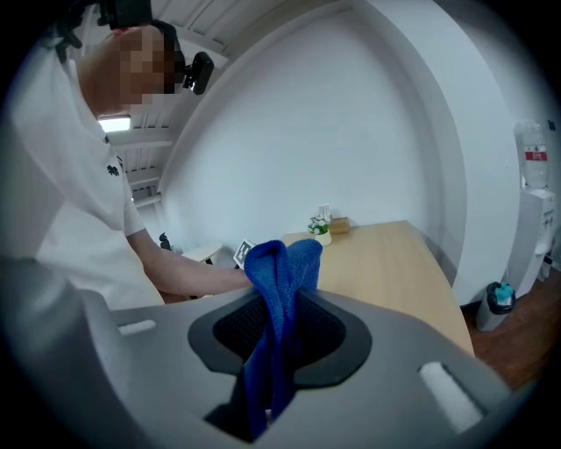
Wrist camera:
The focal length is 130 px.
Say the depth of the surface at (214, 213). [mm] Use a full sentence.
The surface at (214, 213) lies at roughly 1793 mm from the camera.
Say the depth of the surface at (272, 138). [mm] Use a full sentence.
The surface at (272, 138) lies at roughly 1013 mm from the camera.
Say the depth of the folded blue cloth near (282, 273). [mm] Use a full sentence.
The folded blue cloth near (282, 273) lies at roughly 95 mm from the camera.
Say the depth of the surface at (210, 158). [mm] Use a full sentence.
The surface at (210, 158) lies at roughly 1477 mm from the camera.
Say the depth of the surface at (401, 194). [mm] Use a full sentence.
The surface at (401, 194) lies at roughly 681 mm from the camera.
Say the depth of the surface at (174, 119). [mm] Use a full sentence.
The surface at (174, 119) lies at roughly 1522 mm from the camera.
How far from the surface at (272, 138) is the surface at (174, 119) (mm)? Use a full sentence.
The surface at (174, 119) and the surface at (272, 138) sit about 2071 mm from each other.
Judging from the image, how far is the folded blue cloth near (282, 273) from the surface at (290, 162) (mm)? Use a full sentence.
Between the folded blue cloth near (282, 273) and the surface at (290, 162), the distance is 1057 mm.
